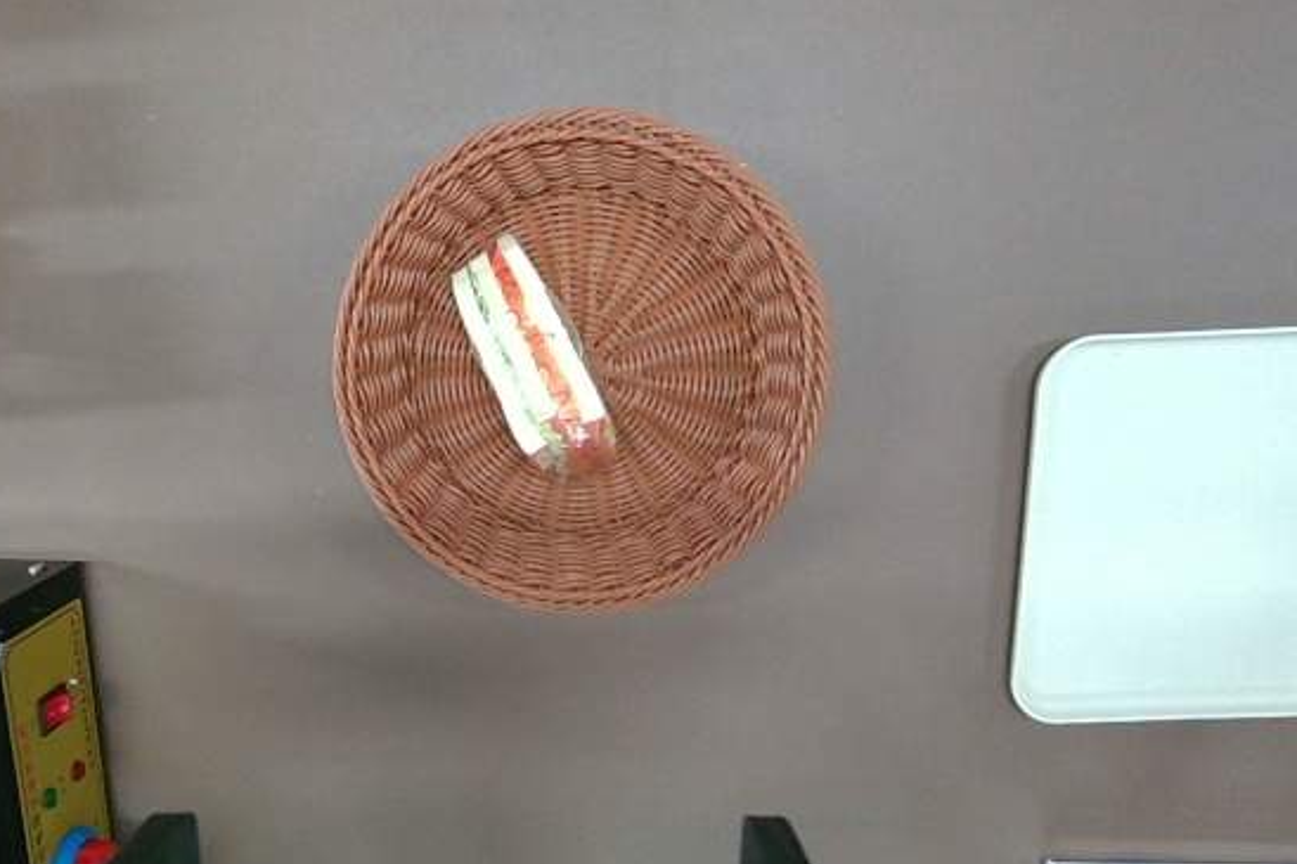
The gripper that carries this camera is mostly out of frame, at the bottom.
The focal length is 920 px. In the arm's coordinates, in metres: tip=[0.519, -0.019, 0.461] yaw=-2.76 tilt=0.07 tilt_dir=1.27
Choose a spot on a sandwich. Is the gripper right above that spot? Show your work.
Sandwich: at (533, 358)
Going straight down, the gripper lands at: (554, 462)
Gap right in the image ~ -0.007 m
Gap up in the image ~ 0.071 m
Image right, in the arm's axes = (cos(yaw), sin(yaw)) = (cos(-2.76), sin(-2.76)) = (-0.928, -0.372)
Image up, in the arm's axes = (-sin(yaw), cos(yaw)) = (0.372, -0.928)
Move = gap right * image right + gap up * image up = -0.007 * (-0.928, -0.372) + 0.071 * (0.372, -0.928) = (0.033, -0.063) m
Goal = tip + move = (0.519, -0.019) + (0.033, -0.063) = (0.552, -0.082) m
Distance to move = sqrt(0.033**2 + (-0.063)**2) = 0.071 m
Lined up (within 0.02 m)? 0.071 >= 0.02, so no
